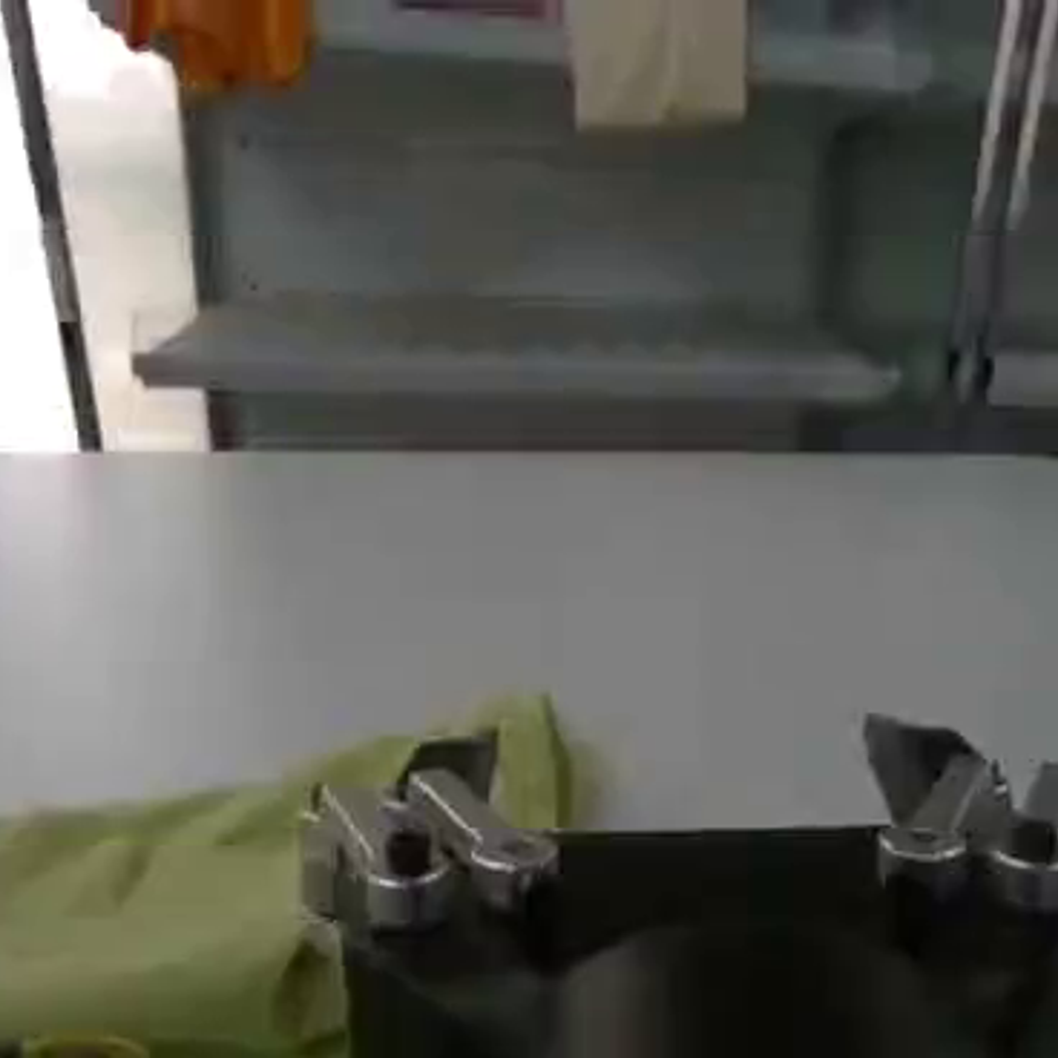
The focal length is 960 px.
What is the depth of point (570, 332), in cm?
128.1
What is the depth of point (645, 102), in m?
1.027
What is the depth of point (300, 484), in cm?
54.0
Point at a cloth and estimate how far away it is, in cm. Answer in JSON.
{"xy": [651, 50], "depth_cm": 101.2}
